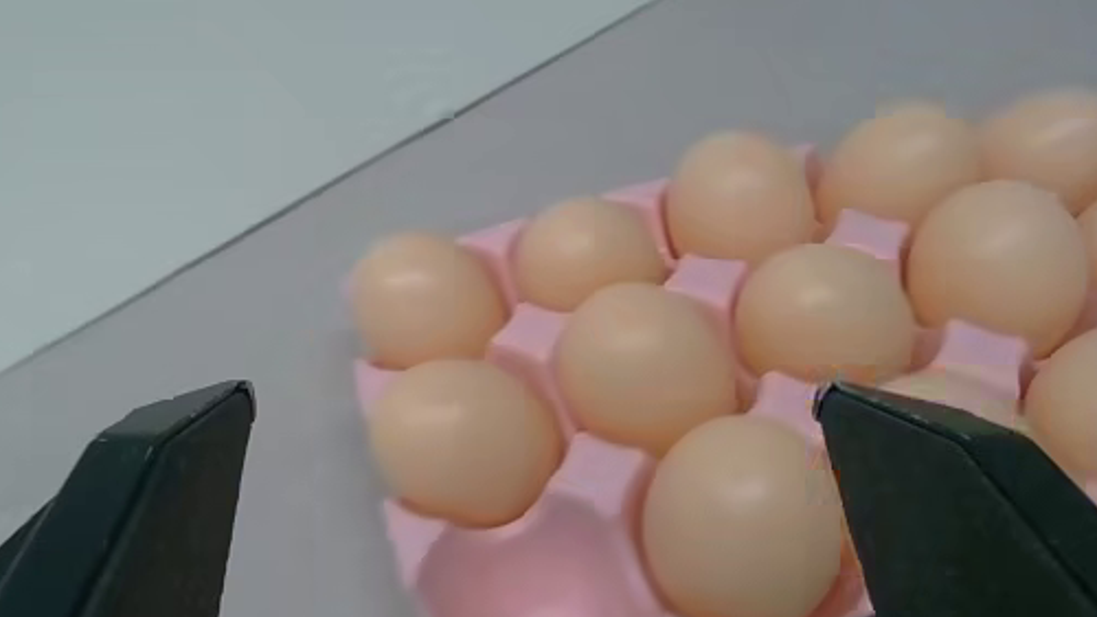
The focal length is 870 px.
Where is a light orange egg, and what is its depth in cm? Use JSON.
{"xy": [740, 200], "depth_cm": 22.3}
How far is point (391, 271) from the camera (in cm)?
21.7
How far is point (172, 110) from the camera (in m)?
0.363
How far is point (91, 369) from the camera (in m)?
0.262
